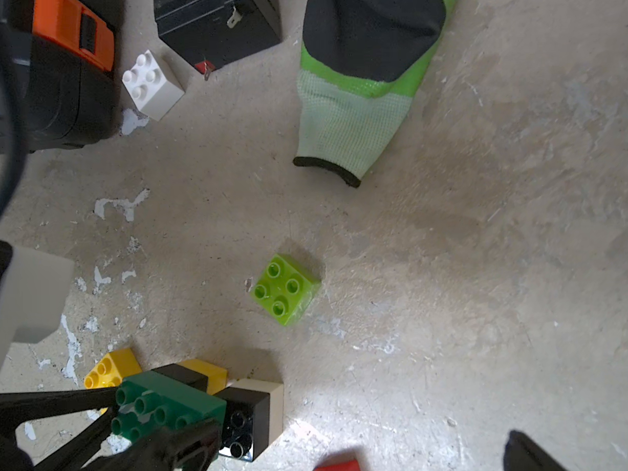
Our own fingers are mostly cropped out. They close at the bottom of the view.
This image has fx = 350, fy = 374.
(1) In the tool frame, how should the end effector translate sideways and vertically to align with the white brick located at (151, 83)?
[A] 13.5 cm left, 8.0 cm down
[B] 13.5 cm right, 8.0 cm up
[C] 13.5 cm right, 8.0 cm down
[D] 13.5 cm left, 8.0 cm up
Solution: D
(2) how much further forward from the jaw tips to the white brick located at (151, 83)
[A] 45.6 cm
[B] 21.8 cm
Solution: B
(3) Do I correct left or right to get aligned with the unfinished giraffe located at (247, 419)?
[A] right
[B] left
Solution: B
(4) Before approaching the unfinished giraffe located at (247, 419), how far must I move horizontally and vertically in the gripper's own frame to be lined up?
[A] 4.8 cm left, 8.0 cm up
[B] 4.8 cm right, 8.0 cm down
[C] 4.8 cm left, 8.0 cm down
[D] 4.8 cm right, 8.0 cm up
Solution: C
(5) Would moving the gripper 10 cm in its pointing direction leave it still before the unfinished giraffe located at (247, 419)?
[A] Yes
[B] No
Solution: B
